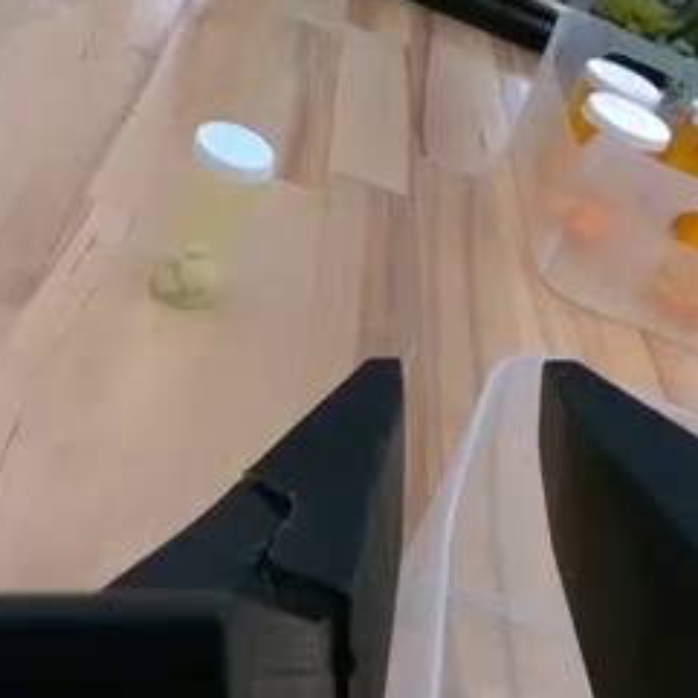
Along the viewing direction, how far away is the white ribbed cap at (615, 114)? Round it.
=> 18 inches.
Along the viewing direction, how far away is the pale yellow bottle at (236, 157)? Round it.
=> 12 inches.
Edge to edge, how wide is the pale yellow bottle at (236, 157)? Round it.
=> 1 inch.
